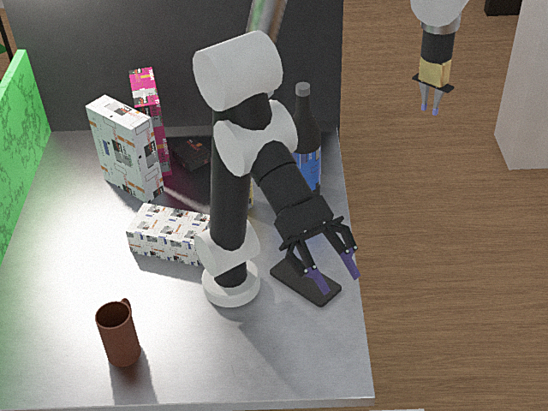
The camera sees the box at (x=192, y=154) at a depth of 1.75 m.
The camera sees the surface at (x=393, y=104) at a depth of 3.51 m.
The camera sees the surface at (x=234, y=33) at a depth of 1.71 m.
